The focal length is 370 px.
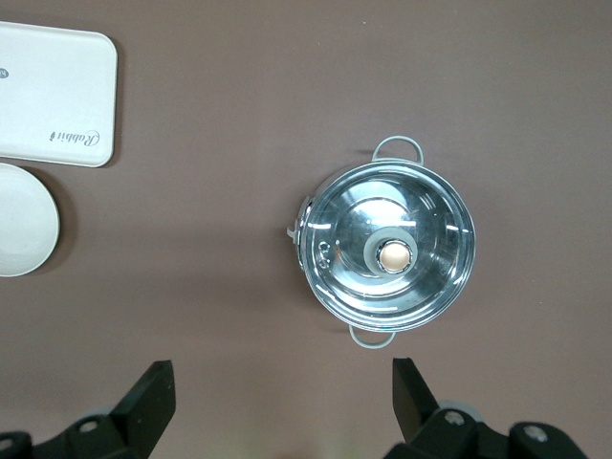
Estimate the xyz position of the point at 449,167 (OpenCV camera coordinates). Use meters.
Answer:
(0.241, -0.107, 0.627)

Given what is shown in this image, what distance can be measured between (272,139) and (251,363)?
1.334 ft

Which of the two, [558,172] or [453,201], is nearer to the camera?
[453,201]

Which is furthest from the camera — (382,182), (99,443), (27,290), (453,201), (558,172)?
(27,290)

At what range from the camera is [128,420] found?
0.113 metres

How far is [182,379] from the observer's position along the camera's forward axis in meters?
0.688

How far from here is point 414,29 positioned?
0.601 meters

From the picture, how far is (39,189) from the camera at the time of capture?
0.638 metres

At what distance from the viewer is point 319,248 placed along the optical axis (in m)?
0.522

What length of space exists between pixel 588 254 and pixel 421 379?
68.2 cm

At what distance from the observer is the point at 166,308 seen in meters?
0.673

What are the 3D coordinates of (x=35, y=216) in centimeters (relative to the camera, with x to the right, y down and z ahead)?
(-48.3, -2.6, 64.9)

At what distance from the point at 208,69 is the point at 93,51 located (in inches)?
7.75

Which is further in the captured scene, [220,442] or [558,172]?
[220,442]

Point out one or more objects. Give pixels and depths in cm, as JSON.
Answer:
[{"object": "plate", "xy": [24, 220], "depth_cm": 65.1}]

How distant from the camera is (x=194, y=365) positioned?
0.684 m

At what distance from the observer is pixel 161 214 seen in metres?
0.652

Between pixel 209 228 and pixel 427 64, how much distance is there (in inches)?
18.15
